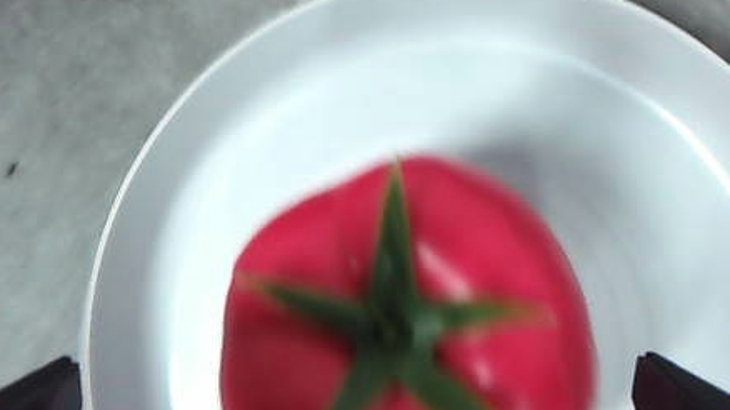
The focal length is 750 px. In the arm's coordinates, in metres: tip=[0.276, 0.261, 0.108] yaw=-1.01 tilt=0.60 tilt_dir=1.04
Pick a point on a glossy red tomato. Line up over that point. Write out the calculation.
Glossy red tomato: at (407, 355)
Spot straight below the gripper: (380, 375)
Gap right in the picture: about 0.004 m
Gap up in the picture: about 0.003 m
Picture right, in the arm's axes = (cos(yaw), sin(yaw)) = (cos(-1.01), sin(-1.01)) = (0.532, -0.847)
Picture up, in the arm's axes = (-sin(yaw), cos(yaw)) = (0.847, 0.532)
Move = gap right * picture right + gap up * picture up = 0.004 * (0.532, -0.847) + 0.003 * (0.847, 0.532) = (0.005, -0.002) m
Goal = tip + move = (0.276, 0.261) + (0.005, -0.002) = (0.281, 0.259) m
Distance to move = sqrt(0.005^2 + (-0.002)^2) = 0.005 m
Lined up already (within 0.02 m)? 0.005 < 0.02, so yes
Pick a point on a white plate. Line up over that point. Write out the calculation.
White plate: at (227, 135)
Spot straight below the gripper: (380, 375)
Gap right in the picture: about -0.058 m
Gap up in the picture: about 0.059 m
Picture right, in the arm's axes = (cos(yaw), sin(yaw)) = (cos(-1.01), sin(-1.01)) = (0.532, -0.847)
Picture up, in the arm's axes = (-sin(yaw), cos(yaw)) = (0.847, 0.532)
Move = gap right * picture right + gap up * picture up = -0.058 * (0.532, -0.847) + 0.059 * (0.847, 0.532) = (0.019, 0.081) m
Goal = tip + move = (0.276, 0.261) + (0.019, 0.081) = (0.295, 0.342) m
Distance to move = sqrt(0.019^2 + 0.081^2) = 0.083 m
Lined up already (within 0.02 m)? 0.083 >= 0.02, so no
